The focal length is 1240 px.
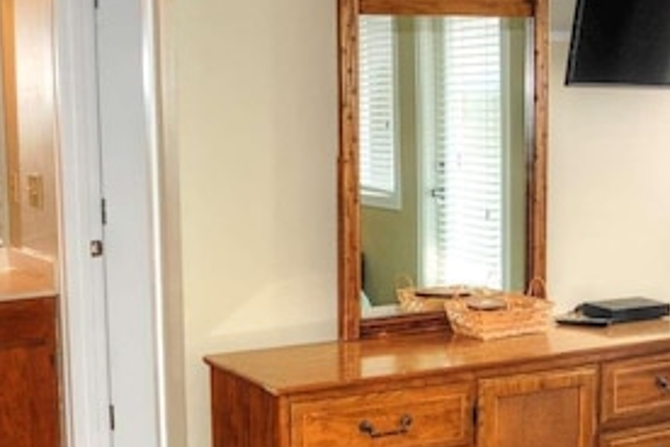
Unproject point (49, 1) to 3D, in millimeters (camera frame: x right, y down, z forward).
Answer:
(-1018, -792, 4398)

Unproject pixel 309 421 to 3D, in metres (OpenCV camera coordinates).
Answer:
(-0.07, 0.50, 3.14)

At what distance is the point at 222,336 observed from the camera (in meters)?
3.61

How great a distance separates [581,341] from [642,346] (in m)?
0.17

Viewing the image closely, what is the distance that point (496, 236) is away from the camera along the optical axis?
397cm

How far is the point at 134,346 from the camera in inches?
185

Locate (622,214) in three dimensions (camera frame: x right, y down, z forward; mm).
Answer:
(983, -26, 4364)

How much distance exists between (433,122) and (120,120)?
1.34 metres

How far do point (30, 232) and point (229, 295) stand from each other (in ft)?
4.86

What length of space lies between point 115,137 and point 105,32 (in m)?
0.38

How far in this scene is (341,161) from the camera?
364 centimetres

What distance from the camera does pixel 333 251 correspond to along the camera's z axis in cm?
375

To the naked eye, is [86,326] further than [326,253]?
Yes

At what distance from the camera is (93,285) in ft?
14.8

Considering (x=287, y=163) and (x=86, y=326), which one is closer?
(x=287, y=163)

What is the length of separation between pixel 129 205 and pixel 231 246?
1.13 m

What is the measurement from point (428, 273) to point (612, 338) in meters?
0.58

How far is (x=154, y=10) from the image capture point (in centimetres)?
358

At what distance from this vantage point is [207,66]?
3.52 m

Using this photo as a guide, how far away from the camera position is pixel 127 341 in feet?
15.4
